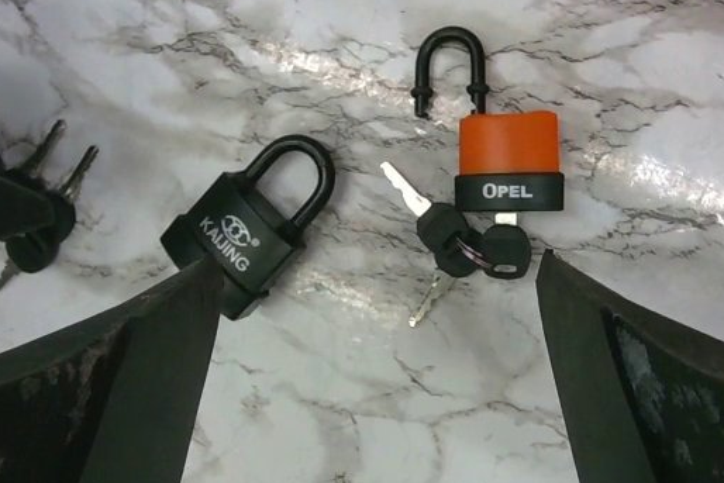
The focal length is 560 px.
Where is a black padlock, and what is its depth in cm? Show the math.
Pixel: (233, 226)
Endpoints: (221, 177), (296, 253)
Apparent size = √((296 - 221)² + (253 - 177)²) = 107 px
Real size ≈ 5.1 cm
Depth = focal length · real size / apparent size = 560 · 5.1 / 107 = 26.7 cm
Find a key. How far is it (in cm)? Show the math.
Pixel: (442, 282)
Endpoints: (413, 326), (446, 275)
Apparent size = √((446 - 413)² + (326 - 275)²) = 61 px
Real size ≈ 3.0 cm
Depth = focal length · real size / apparent size = 560 · 3.0 / 61 = 27.5 cm
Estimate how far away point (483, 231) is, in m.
0.256
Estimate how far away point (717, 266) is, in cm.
23.5
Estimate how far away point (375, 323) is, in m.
0.270
